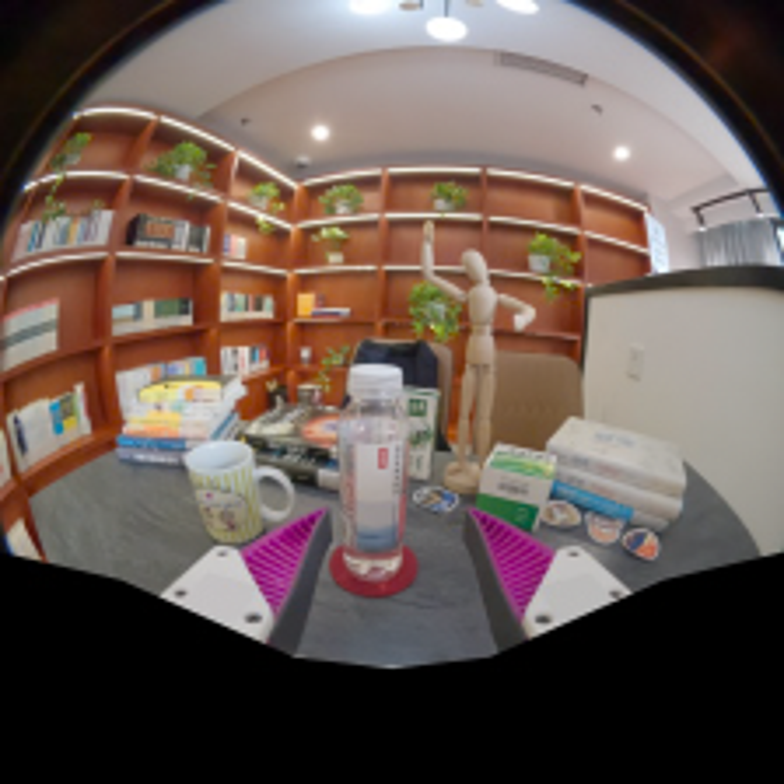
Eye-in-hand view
[request] Say the depth of the jar near 372,428. Answer in cm. Tell me briefly.
[reply] 21.3 cm or so.
[request] Can I get the width of the jar near 372,428? Answer in cm. Answer in a sentence.
[reply] I'd say 4.7 cm.
[request] distance camera the red coaster near 407,572
Answer in cm. Answer in a sentence.
[reply] I'd say 25.5 cm.
[request] Give the 3D distance separating the cream mug near 225,474 and the jar near 372,428. Answer in cm. Tell me briefly.
[reply] Estimated: 15.8 cm.
[request] What is the distance between the camera and the cream mug near 225,474? Answer in cm. Answer in a sentence.
[reply] The depth is 25.1 cm.
